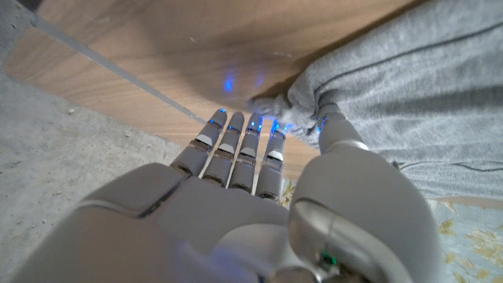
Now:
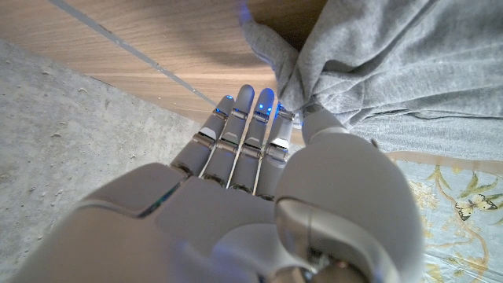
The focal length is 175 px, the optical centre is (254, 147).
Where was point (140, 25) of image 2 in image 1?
[214, 106]
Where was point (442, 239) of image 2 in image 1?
out of view
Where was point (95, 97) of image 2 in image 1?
[157, 151]
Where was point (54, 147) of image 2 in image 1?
hidden
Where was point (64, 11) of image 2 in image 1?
[162, 100]
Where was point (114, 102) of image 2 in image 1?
[169, 154]
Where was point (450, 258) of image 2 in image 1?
out of view
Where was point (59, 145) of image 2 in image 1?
hidden
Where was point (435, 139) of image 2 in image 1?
[500, 186]
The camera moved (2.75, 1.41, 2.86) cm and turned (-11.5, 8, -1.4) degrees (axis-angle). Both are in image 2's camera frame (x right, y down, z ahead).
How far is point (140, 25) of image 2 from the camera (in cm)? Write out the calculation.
Match in image 1: (214, 106)
Lens distortion: small, but non-square pixels can throw off triangulation
Depth by eye ~ 15.2 cm
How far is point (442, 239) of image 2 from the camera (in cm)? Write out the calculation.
Match in image 1: out of view, so can't triangulate
Depth by eye ~ 50.6 cm
